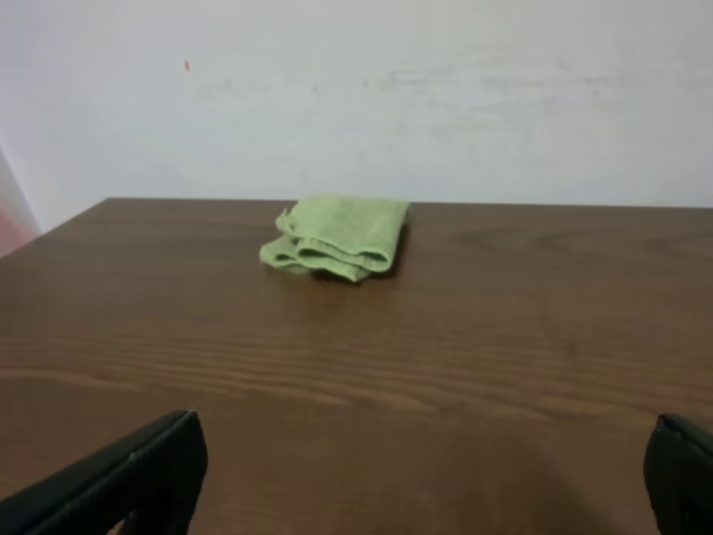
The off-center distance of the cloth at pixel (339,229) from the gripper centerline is 8.1 centimetres to the left.
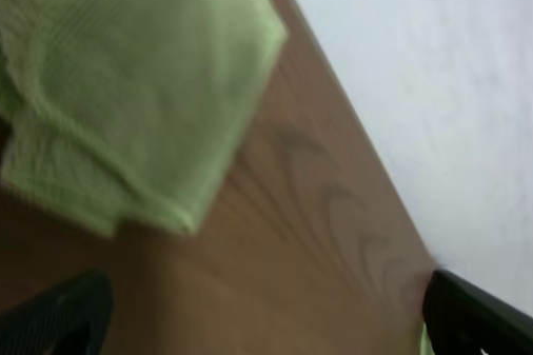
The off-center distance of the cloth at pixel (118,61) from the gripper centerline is 7.1 centimetres to the left.
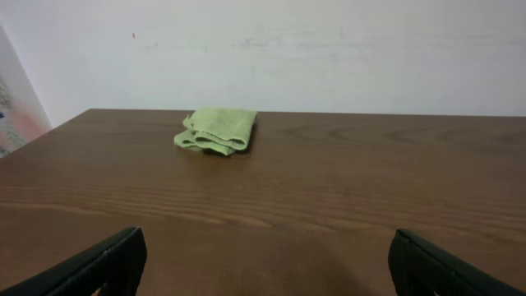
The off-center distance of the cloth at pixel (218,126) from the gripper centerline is 8.4 centimetres to the left.
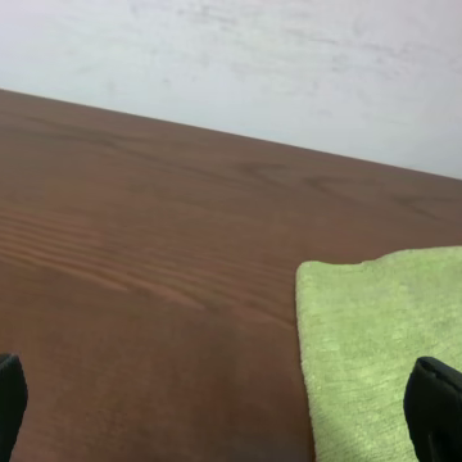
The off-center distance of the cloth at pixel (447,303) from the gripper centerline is 21.1 centimetres to the right.
